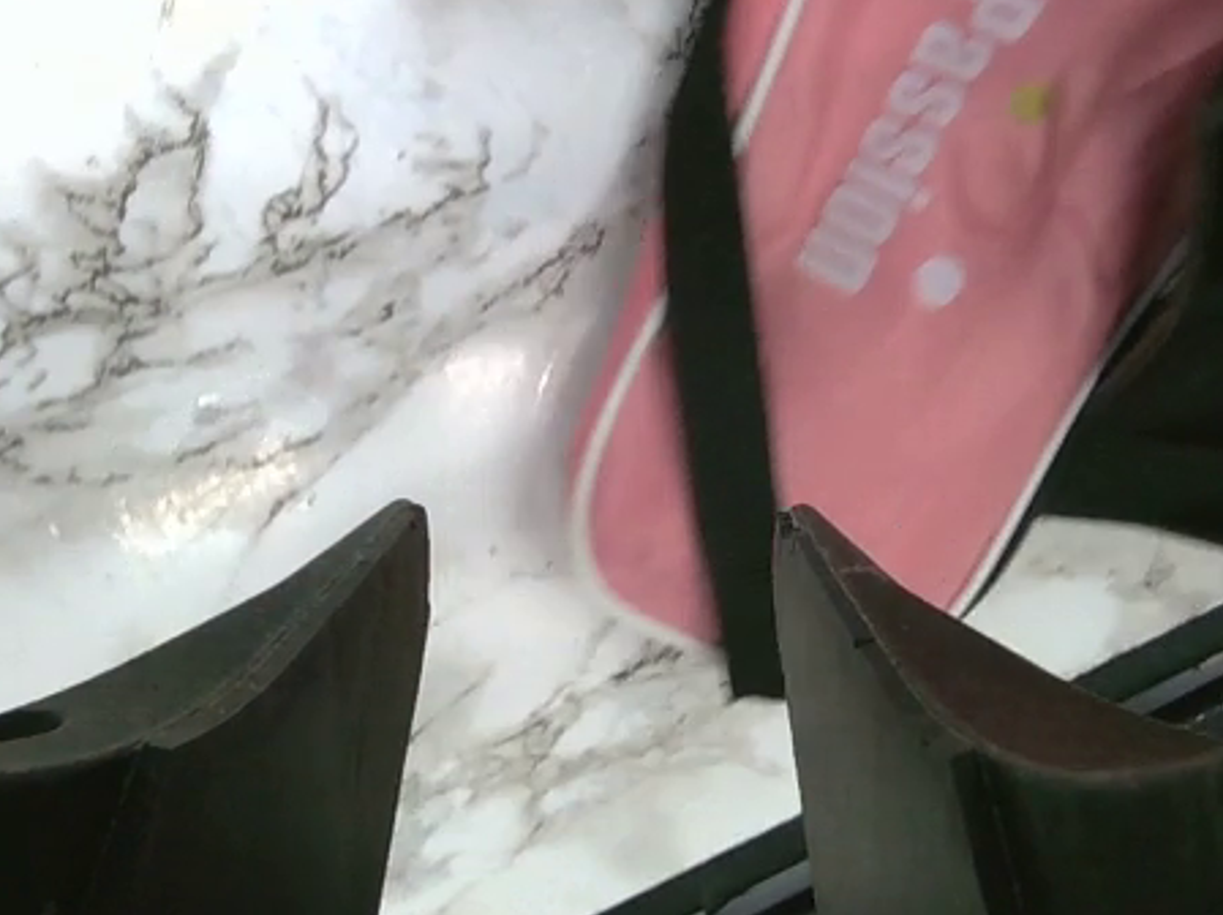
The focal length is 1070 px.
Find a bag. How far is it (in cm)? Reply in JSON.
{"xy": [976, 20], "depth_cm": 20.8}
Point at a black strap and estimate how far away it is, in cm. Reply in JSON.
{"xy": [709, 314], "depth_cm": 21.5}
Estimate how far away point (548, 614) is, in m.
0.256
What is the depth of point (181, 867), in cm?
6.9
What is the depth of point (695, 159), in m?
0.212
